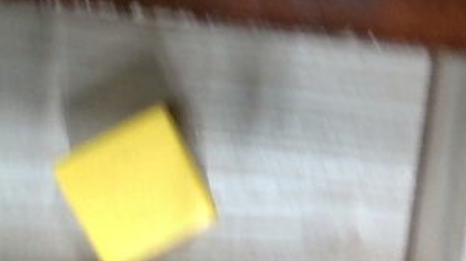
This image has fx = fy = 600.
Width-wise, the yellow block comes in at 57 mm.
From the lens, the yellow block is about 262 mm away.
